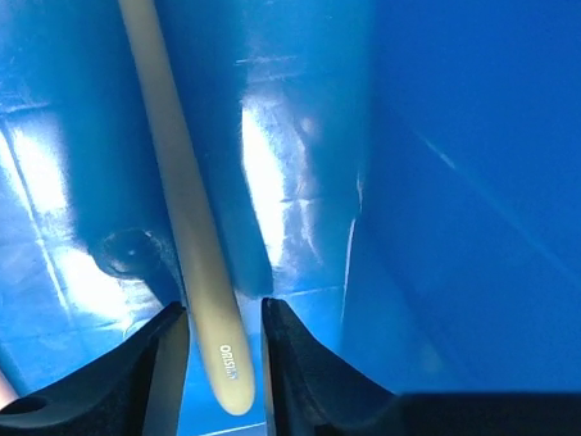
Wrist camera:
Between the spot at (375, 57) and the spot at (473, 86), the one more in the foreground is the spot at (473, 86).
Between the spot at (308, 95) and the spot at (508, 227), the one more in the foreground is the spot at (508, 227).
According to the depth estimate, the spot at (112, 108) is 11cm from the camera.
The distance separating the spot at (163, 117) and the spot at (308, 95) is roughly 3cm.
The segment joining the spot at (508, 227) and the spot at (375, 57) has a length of 5cm.
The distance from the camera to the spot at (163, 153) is 12cm.
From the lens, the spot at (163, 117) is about 11cm away.
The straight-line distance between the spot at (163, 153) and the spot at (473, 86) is 7cm.
